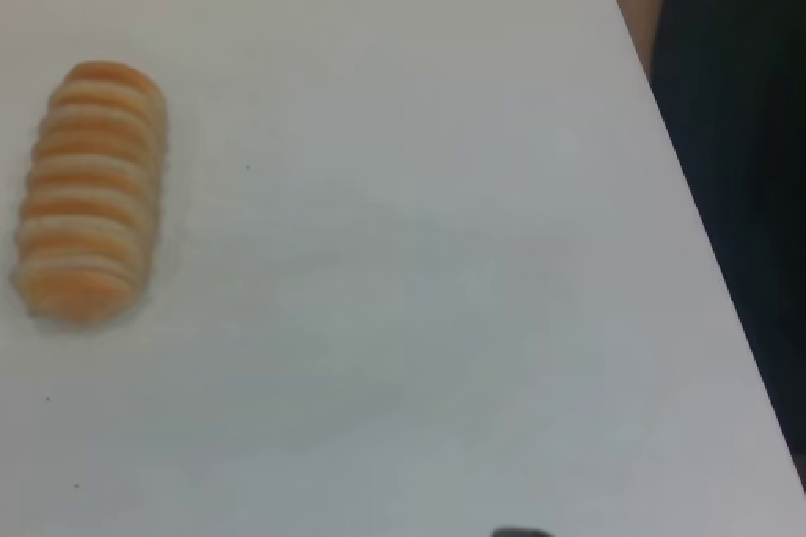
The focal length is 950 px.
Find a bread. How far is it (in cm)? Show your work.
Pixel: (88, 190)
Edge pixels: (25, 182), (159, 205)
Size in the image = √((159 - 25)² + (205 - 182)²) = 136 px
Physical size ≈ 6.4 cm
Distance from the camera = focal length × physical size / size in the image = 950 × 6.4 / 136 = 44.7 cm
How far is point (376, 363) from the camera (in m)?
0.466
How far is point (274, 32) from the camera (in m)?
0.556
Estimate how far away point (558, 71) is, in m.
0.552
